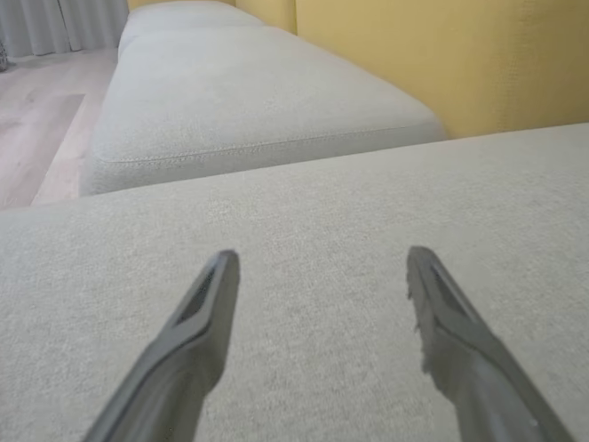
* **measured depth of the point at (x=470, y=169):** 393 millimetres.
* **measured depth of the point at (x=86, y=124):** 1819 millimetres.
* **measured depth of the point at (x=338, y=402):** 196 millimetres.
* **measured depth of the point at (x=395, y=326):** 230 millimetres.
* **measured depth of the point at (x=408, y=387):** 200 millimetres.
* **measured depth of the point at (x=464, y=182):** 368 millimetres.
